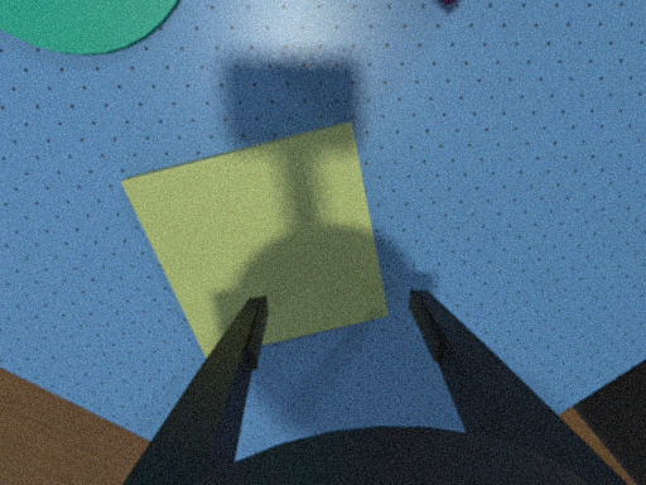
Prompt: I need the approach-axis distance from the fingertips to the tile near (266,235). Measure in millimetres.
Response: 11 millimetres

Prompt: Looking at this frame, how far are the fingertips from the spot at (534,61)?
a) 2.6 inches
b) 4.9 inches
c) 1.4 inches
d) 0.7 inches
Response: b

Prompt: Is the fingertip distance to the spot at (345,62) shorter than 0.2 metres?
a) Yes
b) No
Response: a

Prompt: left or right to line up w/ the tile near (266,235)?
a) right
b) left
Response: b

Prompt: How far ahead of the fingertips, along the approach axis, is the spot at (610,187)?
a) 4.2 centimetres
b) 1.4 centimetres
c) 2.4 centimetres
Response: c

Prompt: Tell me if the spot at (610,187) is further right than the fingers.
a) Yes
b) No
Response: a

